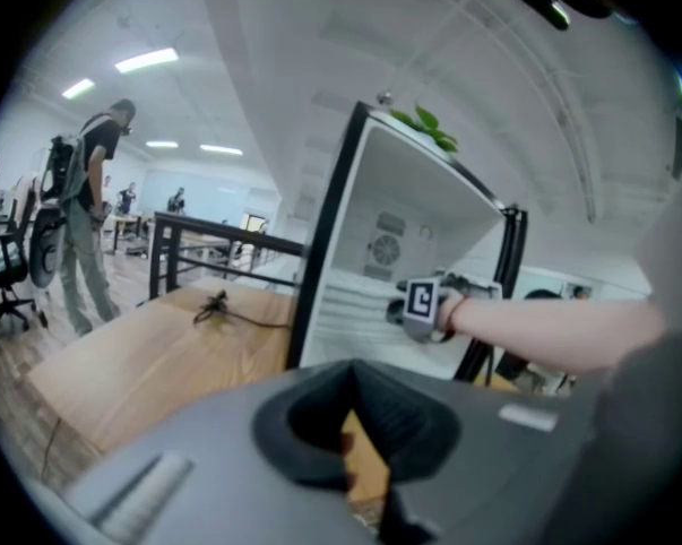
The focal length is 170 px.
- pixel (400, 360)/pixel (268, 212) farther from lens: pixel (268, 212)
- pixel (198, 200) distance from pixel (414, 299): 5.084 m
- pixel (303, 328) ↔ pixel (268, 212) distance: 4.563 m
